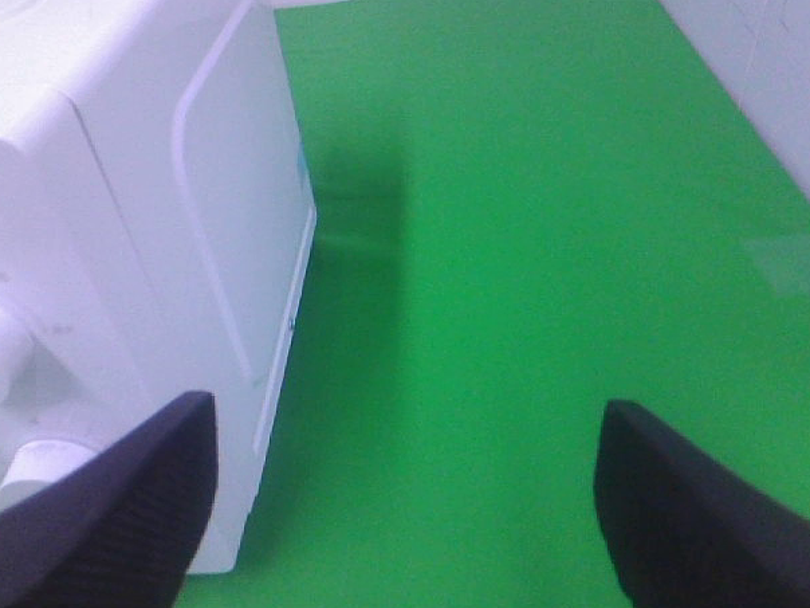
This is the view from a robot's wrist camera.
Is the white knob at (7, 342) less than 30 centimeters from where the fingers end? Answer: yes
